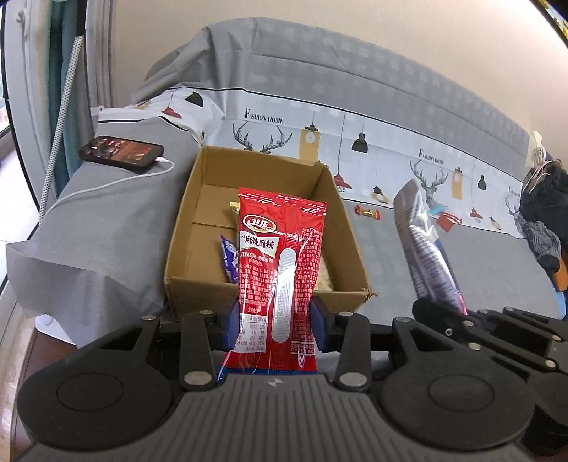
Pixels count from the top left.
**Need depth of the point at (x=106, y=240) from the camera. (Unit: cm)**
about 28.3 centimeters

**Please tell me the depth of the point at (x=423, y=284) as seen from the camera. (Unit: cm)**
about 16.8 centimeters

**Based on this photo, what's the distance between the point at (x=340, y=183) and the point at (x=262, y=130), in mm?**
about 279 millimeters

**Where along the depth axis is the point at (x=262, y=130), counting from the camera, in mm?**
about 738 millimeters

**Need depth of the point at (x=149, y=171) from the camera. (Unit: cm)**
about 37.8 centimeters

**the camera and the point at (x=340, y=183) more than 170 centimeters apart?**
no

